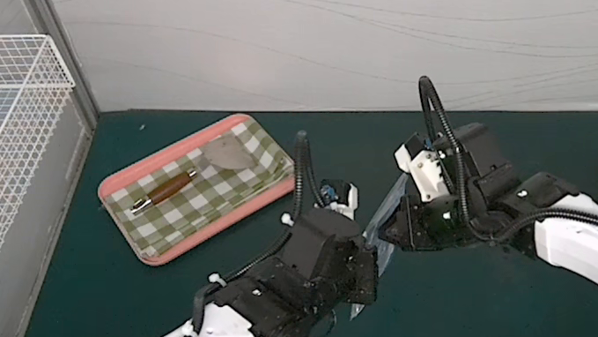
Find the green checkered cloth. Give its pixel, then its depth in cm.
(212, 179), 113.2 cm
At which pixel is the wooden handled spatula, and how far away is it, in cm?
(225, 150), 115.7 cm
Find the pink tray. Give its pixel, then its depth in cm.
(165, 204), 109.3 cm
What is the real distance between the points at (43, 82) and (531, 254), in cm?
58.4
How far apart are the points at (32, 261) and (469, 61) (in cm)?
81.9
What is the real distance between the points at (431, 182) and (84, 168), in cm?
68.6
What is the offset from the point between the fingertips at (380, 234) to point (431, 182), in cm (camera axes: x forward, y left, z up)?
-4.9, -6.5, 7.0
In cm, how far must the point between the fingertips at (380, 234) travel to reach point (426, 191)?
11.0
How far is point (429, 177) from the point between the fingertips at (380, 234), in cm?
11.2
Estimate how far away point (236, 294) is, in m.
0.61
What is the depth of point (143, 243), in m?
1.04
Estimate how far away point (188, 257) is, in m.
1.03
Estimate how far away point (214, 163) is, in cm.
113.2
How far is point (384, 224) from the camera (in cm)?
84.4
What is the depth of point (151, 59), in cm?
116.4
